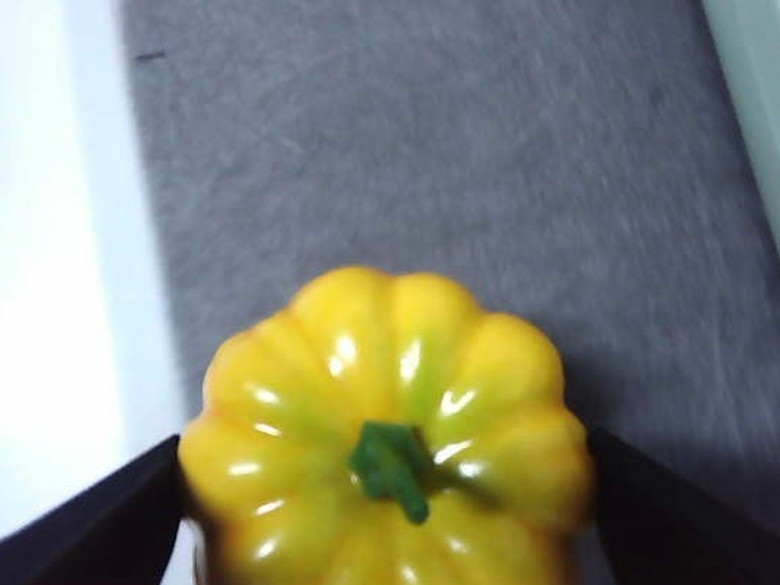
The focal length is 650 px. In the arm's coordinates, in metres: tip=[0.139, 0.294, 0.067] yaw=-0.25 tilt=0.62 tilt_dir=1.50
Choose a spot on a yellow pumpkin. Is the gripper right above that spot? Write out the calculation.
Yellow pumpkin: pixel (387, 444)
Going straight down, the gripper lands at: (390, 454)
Gap right in the image ≈ 0.003 m
Gap up in the image ≈ 0.001 m
Image right, in the arm's axes = (cos(yaw), sin(yaw)) = (cos(-0.25), sin(-0.25)) = (0.969, -0.247)
Image up, in the arm's axes = (-sin(yaw), cos(yaw)) = (0.247, 0.969)
Move = gap right × image right + gap up × image up = 0.003 × (0.969, -0.247) + 0.001 × (0.247, 0.969) = (0.003, 0.000) m
Target = tip + move = (0.139, 0.294) + (0.003, 0.000) = (0.142, 0.294) m
Length of the move = √(0.003² + 0.000²) = 0.003 m
Lined up (within 0.02 m)? 0.003 < 0.02, so yes
